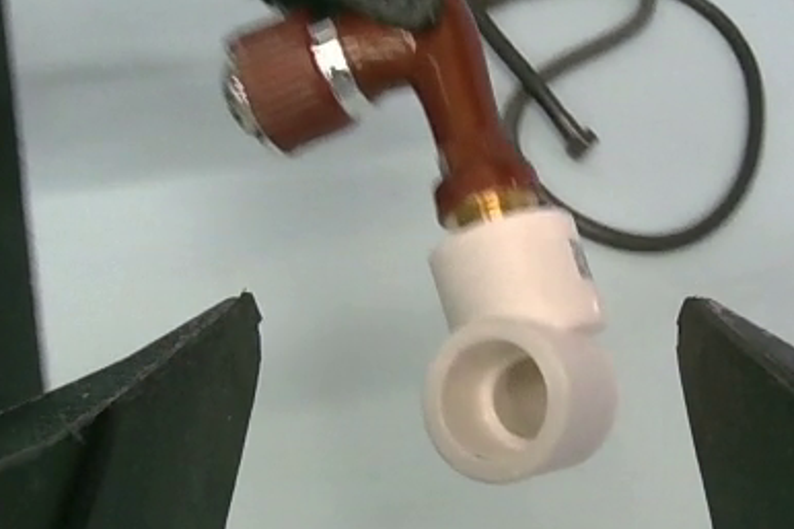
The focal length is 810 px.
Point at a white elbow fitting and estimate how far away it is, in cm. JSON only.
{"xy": [521, 377], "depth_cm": 18.4}
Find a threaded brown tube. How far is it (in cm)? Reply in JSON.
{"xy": [435, 62], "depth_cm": 21.4}
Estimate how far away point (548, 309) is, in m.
0.183
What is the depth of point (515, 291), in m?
0.184
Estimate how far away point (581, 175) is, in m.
0.590
